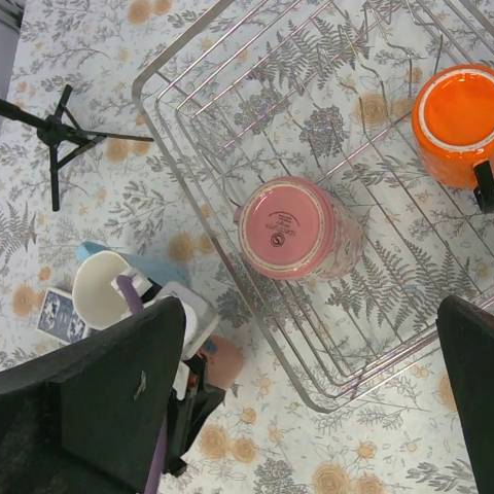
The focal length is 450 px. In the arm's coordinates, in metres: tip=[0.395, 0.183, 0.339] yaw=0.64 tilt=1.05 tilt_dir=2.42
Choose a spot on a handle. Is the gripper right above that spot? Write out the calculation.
Handle: at (486, 190)
Spot straight below the gripper: (421, 311)
Gap right in the image ≈ 0.066 m
Gap up in the image ≈ 0.099 m
Image right, in the arm's axes = (cos(yaw), sin(yaw)) = (cos(0.64), sin(0.64)) = (0.802, 0.597)
Image up, in the arm's axes = (-sin(yaw), cos(yaw)) = (-0.597, 0.802)
Move = gap right * image right + gap up * image up = 0.066 * (0.802, 0.597) + 0.099 * (-0.597, 0.802) = (-0.006, 0.119) m
Goal = tip + move = (0.395, 0.183) + (-0.006, 0.119) = (0.389, 0.302) m
Distance to move = sqrt((-0.006)^2 + 0.119^2) = 0.119 m
Lined up (within 0.02 m)? 0.119 >= 0.02, so no
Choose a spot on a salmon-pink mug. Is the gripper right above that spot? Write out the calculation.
Salmon-pink mug: at (301, 236)
Spot straight below the gripper: (421, 311)
Gap right in the image ≈ -0.078 m
Gap up in the image ≈ 0.059 m
Image right, in the arm's axes = (cos(yaw), sin(yaw)) = (cos(0.64), sin(0.64)) = (0.802, 0.597)
Image up, in the arm's axes = (-sin(yaw), cos(yaw)) = (-0.597, 0.802)
Move = gap right * image right + gap up * image up = -0.078 * (0.802, 0.597) + 0.059 * (-0.597, 0.802) = (-0.098, 0.001) m
Goal = tip + move = (0.395, 0.183) + (-0.098, 0.001) = (0.297, 0.184) m
Distance to move = sqrt((-0.098)^2 + 0.001^2) = 0.098 m
Lined up (within 0.02 m)? 0.098 >= 0.02, so no
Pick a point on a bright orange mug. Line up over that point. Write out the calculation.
Bright orange mug: at (464, 112)
Spot straight below the gripper: (421, 311)
Gap right in the image ≈ 0.052 m
Gap up in the image ≈ 0.158 m
Image right, in the arm's axes = (cos(yaw), sin(yaw)) = (cos(0.64), sin(0.64)) = (0.802, 0.597)
Image up, in the arm's axes = (-sin(yaw), cos(yaw)) = (-0.597, 0.802)
Move = gap right * image right + gap up * image up = 0.052 * (0.802, 0.597) + 0.158 * (-0.597, 0.802) = (-0.053, 0.158) m
Goal = tip + move = (0.395, 0.183) + (-0.053, 0.158) = (0.342, 0.341) m
Distance to move = sqrt((-0.053)^2 + 0.158^2) = 0.167 m
Lined up before moving (within 0.02 m)? 0.167 >= 0.02, so no
